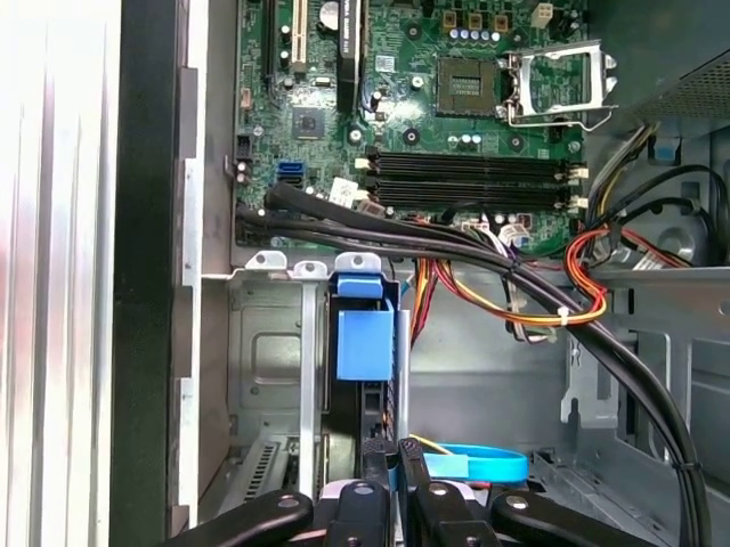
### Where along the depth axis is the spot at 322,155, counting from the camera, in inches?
12.1 in

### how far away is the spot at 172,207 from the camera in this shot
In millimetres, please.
149 mm

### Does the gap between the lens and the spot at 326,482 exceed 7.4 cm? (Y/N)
Y

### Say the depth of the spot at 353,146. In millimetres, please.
310 mm

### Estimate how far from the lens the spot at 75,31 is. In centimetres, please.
31.4 cm

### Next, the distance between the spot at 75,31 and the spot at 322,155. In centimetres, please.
19.7 cm

